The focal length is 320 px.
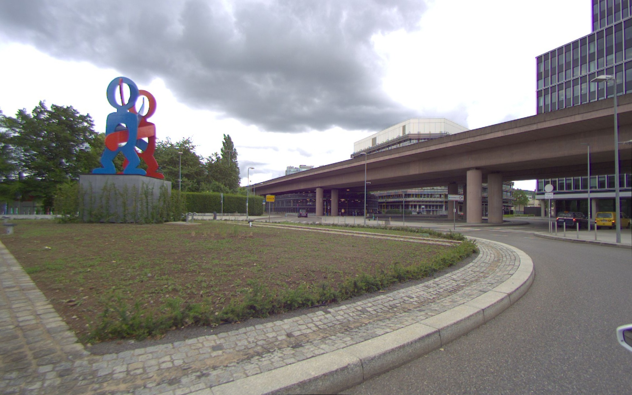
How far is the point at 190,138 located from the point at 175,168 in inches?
280

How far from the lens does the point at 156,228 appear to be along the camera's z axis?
1304 cm

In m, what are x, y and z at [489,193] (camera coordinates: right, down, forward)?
(25.89, -0.95, 49.04)

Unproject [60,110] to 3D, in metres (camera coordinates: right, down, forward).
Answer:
(-33.19, -11.00, 41.68)

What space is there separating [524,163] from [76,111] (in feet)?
207

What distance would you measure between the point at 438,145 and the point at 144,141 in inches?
1578

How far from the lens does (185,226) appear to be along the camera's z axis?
13945 mm

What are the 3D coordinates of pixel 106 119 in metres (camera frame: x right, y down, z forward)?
(-11.01, -4.00, 16.84)

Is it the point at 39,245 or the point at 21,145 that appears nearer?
the point at 39,245

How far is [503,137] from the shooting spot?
4073cm

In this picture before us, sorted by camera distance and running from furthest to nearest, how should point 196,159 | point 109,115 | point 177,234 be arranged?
point 196,159 > point 109,115 > point 177,234

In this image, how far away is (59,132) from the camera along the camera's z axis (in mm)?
41119

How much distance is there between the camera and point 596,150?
3458 centimetres

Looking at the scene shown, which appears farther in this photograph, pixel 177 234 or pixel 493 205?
pixel 493 205

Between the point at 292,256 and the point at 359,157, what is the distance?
57709 mm

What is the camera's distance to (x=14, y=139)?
130 ft

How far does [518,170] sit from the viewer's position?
2181 inches

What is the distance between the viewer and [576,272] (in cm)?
769

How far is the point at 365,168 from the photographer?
69332mm

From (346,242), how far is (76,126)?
157 feet

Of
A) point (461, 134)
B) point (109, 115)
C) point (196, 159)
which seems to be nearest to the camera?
point (109, 115)

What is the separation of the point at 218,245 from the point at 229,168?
205 feet

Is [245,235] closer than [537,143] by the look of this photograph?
Yes
